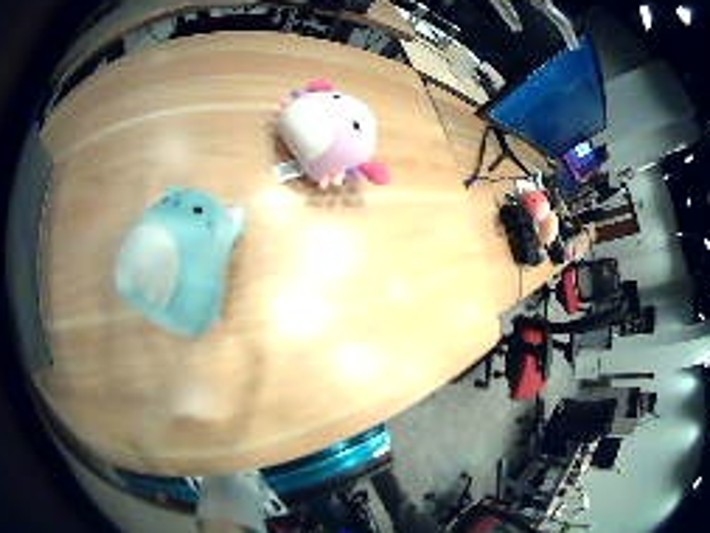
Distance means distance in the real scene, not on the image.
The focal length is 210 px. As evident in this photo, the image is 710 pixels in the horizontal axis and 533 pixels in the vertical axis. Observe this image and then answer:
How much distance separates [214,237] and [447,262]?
1.105 ft

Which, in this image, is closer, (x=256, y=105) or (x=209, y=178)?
(x=209, y=178)

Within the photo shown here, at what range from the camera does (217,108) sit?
22.7 centimetres

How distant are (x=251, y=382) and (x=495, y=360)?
6.010ft

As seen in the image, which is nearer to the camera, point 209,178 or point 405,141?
point 209,178

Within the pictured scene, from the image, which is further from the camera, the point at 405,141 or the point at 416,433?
the point at 416,433

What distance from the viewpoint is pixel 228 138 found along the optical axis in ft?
0.766

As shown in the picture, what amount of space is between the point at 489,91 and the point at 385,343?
48.26 inches

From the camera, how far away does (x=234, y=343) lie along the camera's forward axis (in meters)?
0.214

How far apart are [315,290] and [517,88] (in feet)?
1.936

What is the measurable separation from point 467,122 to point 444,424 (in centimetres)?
168.7

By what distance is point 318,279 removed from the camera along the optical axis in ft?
0.853

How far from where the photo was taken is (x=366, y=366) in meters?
0.267

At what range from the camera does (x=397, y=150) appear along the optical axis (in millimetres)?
341

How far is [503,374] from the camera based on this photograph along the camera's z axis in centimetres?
97.9

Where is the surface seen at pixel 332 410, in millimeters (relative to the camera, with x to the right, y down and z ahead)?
(-33, 183, 241)

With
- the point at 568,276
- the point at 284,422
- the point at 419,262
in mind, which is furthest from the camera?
the point at 568,276

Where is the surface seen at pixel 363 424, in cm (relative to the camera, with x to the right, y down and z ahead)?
(0.4, 21.7, 25.2)

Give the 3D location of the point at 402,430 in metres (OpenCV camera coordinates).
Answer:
(0.237, 0.959, 1.028)

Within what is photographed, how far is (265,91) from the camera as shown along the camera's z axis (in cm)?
25.8

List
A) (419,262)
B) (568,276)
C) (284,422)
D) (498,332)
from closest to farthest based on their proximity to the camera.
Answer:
(284,422) → (419,262) → (498,332) → (568,276)

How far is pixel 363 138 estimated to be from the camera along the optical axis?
0.711ft

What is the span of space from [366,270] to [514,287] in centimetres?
50.0
